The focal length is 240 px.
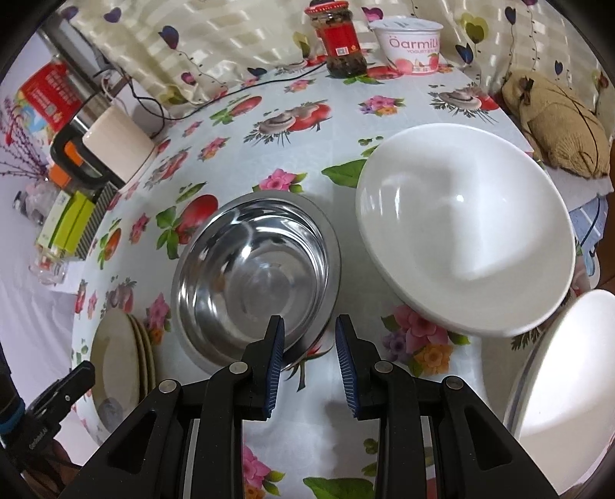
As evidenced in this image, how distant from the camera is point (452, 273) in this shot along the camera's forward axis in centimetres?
12.8

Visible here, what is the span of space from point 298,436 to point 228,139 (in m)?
0.365

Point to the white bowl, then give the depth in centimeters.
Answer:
(469, 230), 12.9 centimeters

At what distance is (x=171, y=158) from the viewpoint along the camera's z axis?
36.5cm

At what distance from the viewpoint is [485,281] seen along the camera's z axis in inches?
4.53

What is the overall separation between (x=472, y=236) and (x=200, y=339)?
19.7 centimetres

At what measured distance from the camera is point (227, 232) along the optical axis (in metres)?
0.173

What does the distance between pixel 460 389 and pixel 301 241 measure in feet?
0.413

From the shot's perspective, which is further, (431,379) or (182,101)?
(182,101)

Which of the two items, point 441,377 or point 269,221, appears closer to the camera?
point 441,377

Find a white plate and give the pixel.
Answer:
(565,369)

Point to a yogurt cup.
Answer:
(411,42)

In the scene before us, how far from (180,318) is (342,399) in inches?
4.88

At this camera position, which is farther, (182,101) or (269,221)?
(182,101)

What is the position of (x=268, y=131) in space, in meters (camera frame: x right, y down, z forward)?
(-0.050, -0.170, 0.274)

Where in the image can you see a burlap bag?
[561,127]

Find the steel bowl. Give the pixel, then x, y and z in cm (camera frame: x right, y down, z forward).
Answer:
(254,276), at (-3.9, 1.2, 17.3)

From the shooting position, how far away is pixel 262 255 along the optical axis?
0.173 m

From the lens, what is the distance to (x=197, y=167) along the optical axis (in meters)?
0.300

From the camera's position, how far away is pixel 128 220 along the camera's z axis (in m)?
0.334

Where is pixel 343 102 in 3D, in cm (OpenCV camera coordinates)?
(4.7, -20.7, 25.5)

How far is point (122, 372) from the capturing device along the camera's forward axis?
0.172 metres

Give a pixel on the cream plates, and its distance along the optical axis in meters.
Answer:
(115, 361), 0.184 meters
